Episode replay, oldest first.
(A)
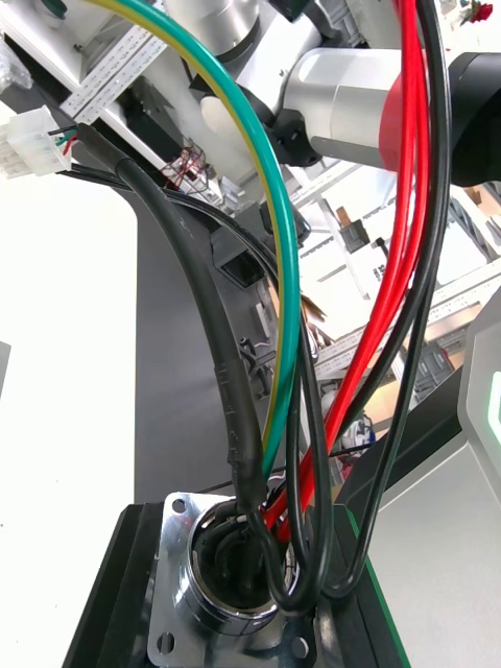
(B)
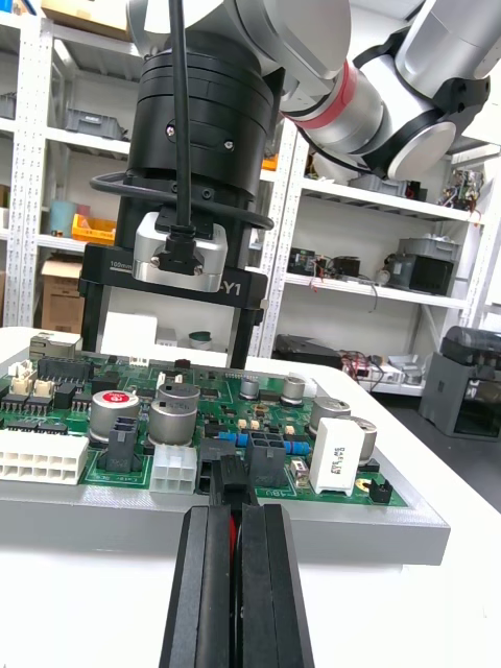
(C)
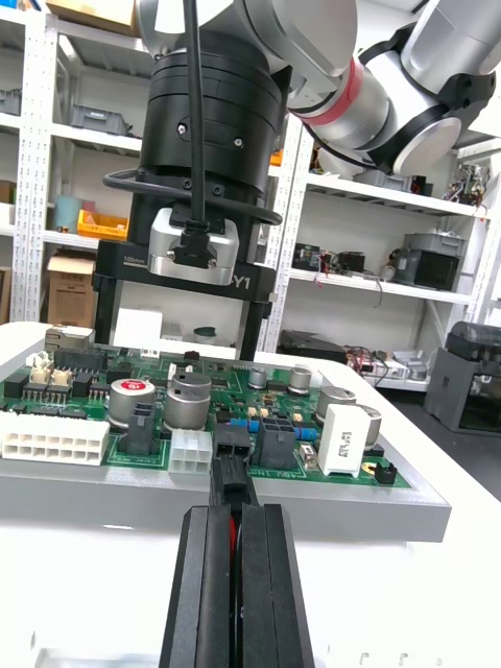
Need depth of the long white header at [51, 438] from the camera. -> 14.0 cm
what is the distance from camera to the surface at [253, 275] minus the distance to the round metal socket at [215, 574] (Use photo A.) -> 307.6 cm
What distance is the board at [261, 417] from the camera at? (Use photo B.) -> 21.7 cm
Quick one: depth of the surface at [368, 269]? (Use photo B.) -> 304.0 cm
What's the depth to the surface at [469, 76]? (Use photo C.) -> 39.7 cm
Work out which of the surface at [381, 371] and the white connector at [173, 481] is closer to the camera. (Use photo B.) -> The white connector at [173, 481]
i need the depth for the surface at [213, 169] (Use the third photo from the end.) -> 289.1 cm
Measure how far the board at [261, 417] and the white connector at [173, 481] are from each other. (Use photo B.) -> 8.5 cm
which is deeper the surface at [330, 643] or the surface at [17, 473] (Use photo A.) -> The surface at [17, 473]
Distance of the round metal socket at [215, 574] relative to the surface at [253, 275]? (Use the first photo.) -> 311.5 cm
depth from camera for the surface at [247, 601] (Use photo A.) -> 8.7 cm
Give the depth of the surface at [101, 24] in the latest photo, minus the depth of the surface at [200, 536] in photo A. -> 198.4 cm
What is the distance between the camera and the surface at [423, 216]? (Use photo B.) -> 288.6 cm
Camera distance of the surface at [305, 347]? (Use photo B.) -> 278.0 cm
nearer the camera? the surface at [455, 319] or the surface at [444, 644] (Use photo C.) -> The surface at [444, 644]
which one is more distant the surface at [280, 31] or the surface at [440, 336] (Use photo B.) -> The surface at [440, 336]
